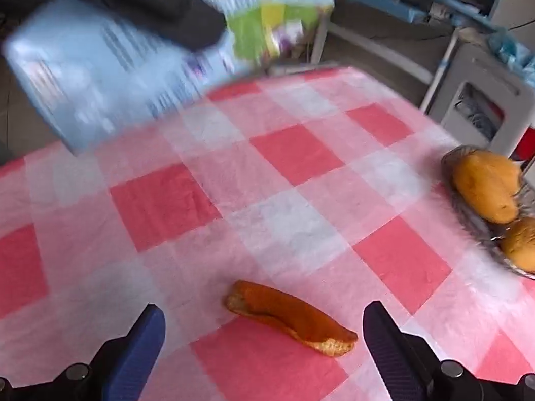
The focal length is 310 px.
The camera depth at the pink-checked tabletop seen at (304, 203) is 19.4 centimetres.
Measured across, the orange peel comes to 1.7 centimetres.
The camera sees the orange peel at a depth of 13.5 centimetres.
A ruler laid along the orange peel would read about 6.4 centimetres.
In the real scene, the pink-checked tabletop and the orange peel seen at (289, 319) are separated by 8.2 centimetres, point to point.
